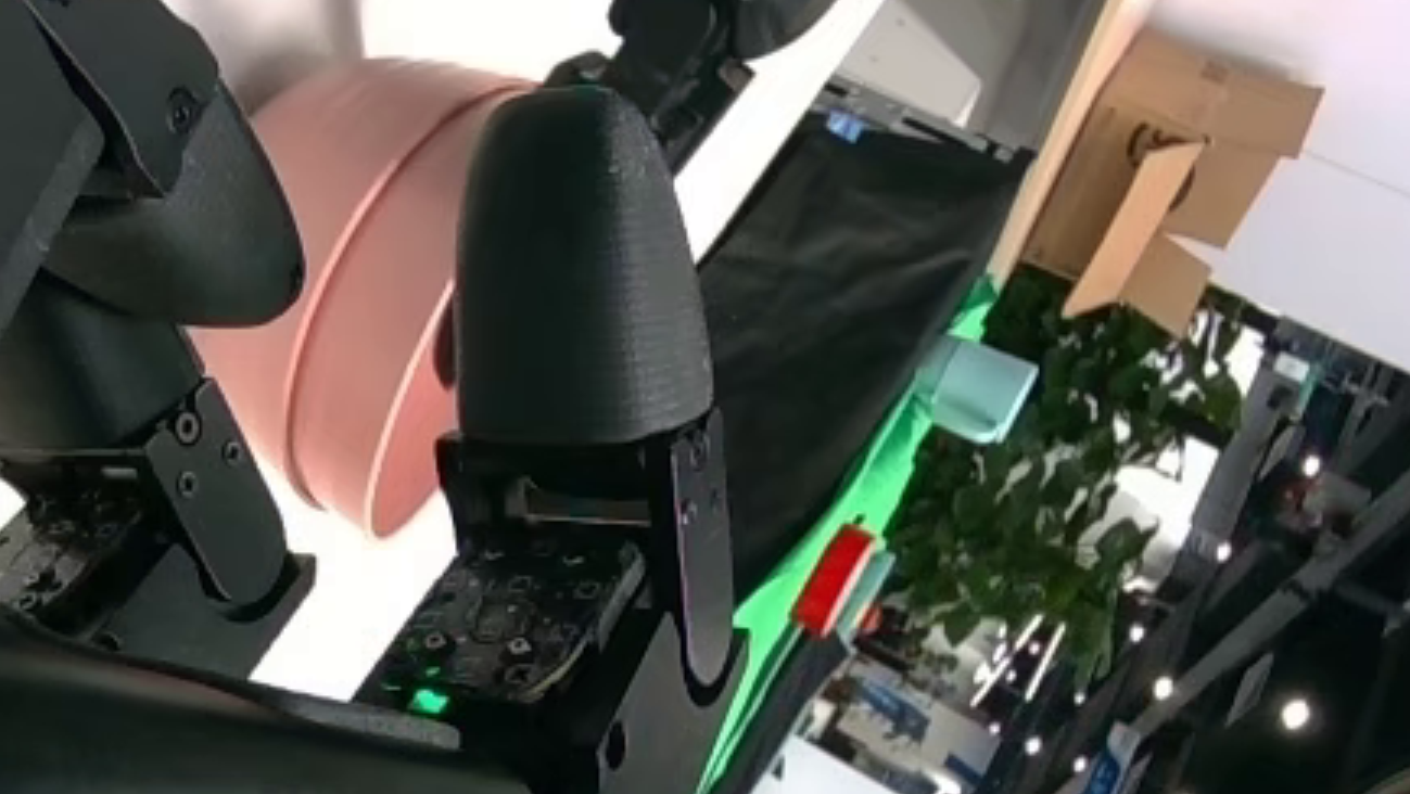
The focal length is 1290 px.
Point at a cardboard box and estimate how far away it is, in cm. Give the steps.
Pixel: (1190, 131)
Edge pixels: (1101, 306), (1231, 62)
Size in the image = sqrt((1231 - 1101)^2 + (306 - 62)^2) = 276 px
Real size: about 43.6 cm
Depth = focal length * real size / size in the image = 1290 * 43.6 / 276 = 203.8 cm
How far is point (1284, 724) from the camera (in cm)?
486.3
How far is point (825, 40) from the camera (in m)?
0.736
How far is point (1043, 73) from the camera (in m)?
2.002
